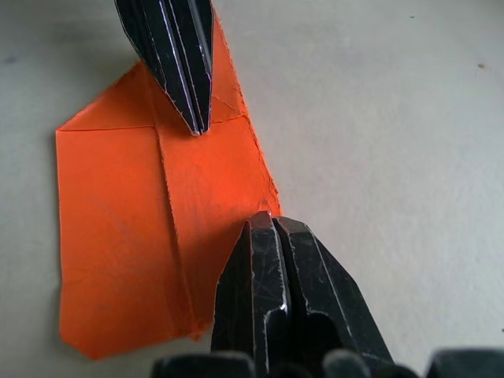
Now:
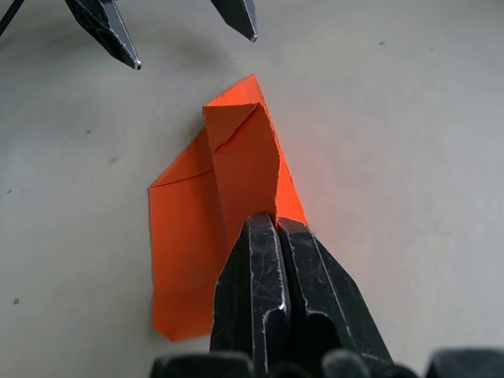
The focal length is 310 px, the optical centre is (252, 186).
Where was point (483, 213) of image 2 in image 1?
[437, 175]
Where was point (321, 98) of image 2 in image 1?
[288, 24]
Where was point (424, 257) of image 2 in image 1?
[377, 212]
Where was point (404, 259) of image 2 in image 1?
[358, 213]
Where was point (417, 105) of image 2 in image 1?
[388, 55]
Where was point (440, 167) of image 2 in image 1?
[403, 122]
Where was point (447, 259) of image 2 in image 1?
[400, 217]
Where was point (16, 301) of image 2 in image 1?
out of view
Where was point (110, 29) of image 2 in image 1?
out of view
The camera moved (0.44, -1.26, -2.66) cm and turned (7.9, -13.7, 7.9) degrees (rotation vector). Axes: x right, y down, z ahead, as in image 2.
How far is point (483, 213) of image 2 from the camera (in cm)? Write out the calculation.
In image 1: (437, 175)
Lens distortion: small
Corrected for the turn = (437, 175) rotated by (-7.9, 13.7, -7.9) degrees = (555, 184)
Disparity in x = 555 - 483 = 72 px
Pixels from centre = 555 - 252 = 303 px
Depth = (focal length * move right - pixels from centre * move ahead) / disparity = (310 * 0.44 - 303 * (-2.66)) / 72 = (136.4 - (-805.98)) / 72 = 942.38 / 72 = 13.1 cm
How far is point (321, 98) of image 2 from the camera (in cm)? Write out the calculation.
In image 1: (288, 24)
Lens distortion: small
Corrected for the turn = (288, 24) rotated by (-7.9, 13.7, -7.9) degrees = (342, 61)
Disparity in y = 61 - 98 = -37 px
Pixels from centre = 61 - 186 = -125 px
Depth = (focal length * move down - pixels from centre * move ahead) / disparity = (310 * (-1.26) - (-125) * (-2.66)) / (-37) = (-390.6 - 332.5) / (-37) = -723.1 / (-37) = 19.5 cm
